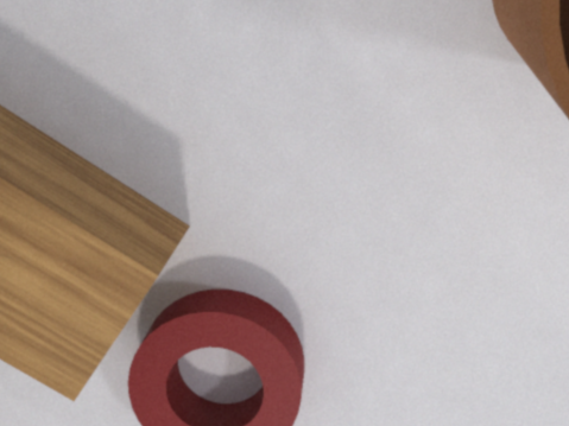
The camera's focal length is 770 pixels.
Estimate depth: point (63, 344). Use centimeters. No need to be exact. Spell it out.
twenty-two centimetres

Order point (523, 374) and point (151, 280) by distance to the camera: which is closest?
point (151, 280)

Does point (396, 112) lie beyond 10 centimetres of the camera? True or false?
true

